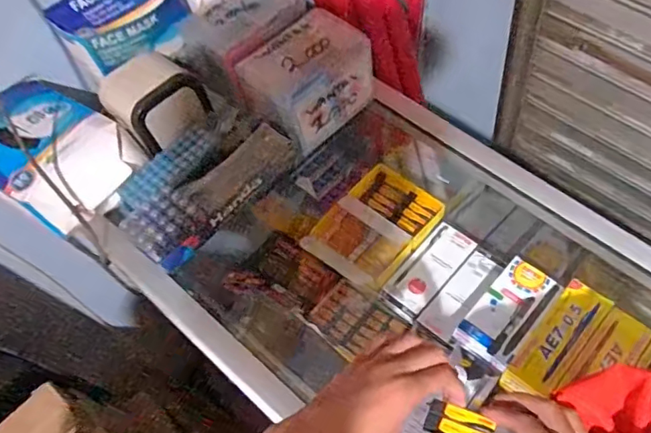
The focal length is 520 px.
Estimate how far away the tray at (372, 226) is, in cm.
76.1
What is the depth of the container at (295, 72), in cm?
58.7
